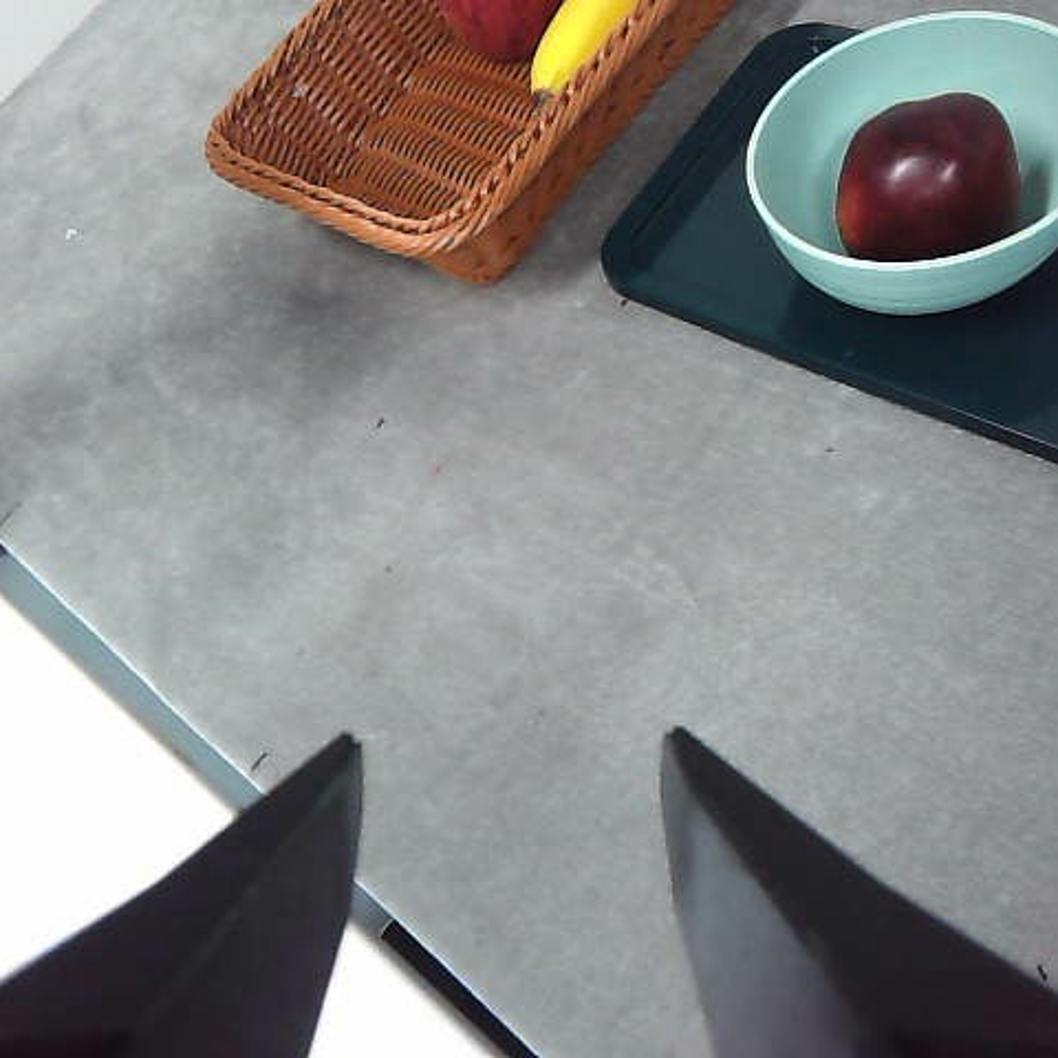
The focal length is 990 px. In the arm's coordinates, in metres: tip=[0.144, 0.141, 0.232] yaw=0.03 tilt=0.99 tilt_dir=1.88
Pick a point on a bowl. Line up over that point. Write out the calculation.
Bowl: at (821, 113)
Where the gripper would land: (790, 994)
Offset right in the image ≈ 0.064 m
Offset up in the image ≈ 0.304 m
Image right, in the arm's axes = (cos(yaw), sin(yaw)) = (cos(0.03), sin(0.03)) = (1.000, 0.030)
Image up, in the arm's axes = (-sin(yaw), cos(yaw)) = (-0.030, 1.000)
Move = offset right × image right + offset up × image up = 0.064 × (1.000, 0.030) + 0.304 × (-0.030, 1.000) = (0.055, 0.306) m
Target = tip + move = (0.144, 0.141) + (0.055, 0.306) = (0.199, 0.447) m
Length of the move = √(0.055² + 0.306²) = 0.311 m
Already lined up (within 0.02 m)? 0.311 ≥ 0.02, so no
